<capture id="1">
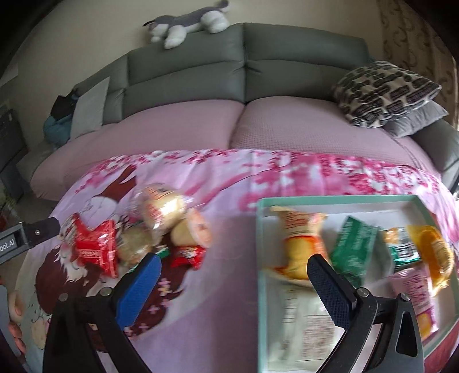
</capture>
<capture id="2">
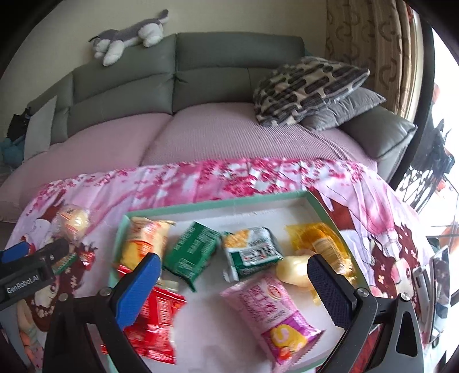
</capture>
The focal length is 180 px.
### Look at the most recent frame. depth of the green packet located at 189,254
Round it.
About 0.19 m.

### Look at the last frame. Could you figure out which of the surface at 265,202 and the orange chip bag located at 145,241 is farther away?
The surface at 265,202.

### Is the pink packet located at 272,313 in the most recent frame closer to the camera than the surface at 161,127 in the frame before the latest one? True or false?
True.

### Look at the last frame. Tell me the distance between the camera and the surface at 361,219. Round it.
About 0.26 m.

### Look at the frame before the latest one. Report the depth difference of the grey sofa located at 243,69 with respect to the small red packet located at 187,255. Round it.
About 0.56 m.

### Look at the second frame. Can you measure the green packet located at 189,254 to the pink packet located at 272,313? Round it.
About 0.11 m.

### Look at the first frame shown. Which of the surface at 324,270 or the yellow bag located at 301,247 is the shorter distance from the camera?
The surface at 324,270.

